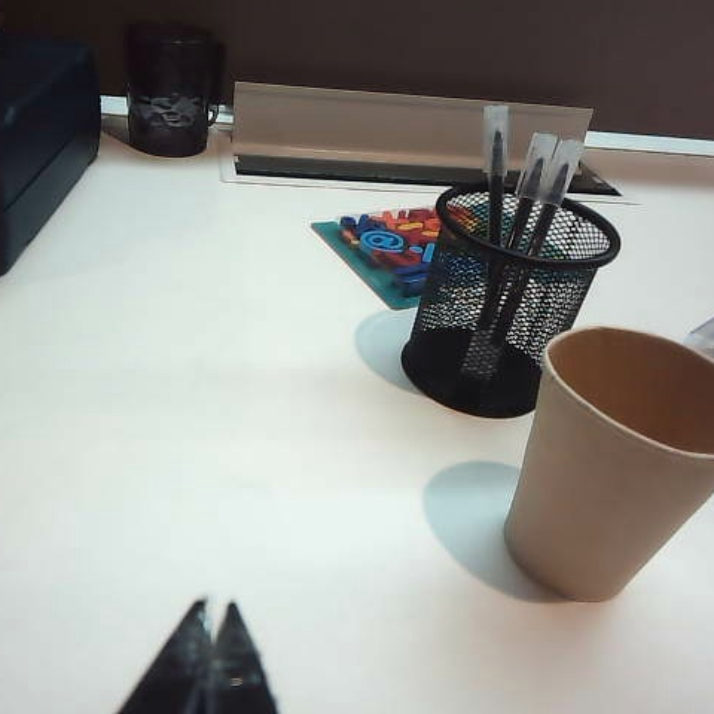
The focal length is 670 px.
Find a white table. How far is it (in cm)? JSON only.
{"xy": [164, 448], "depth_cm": 32.2}
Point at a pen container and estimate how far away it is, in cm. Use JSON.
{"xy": [509, 307], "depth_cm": 32.8}
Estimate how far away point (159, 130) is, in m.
0.613
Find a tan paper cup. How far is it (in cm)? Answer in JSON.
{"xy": [629, 457], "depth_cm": 22.3}
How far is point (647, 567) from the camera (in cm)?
29.4
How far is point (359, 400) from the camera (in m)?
0.366
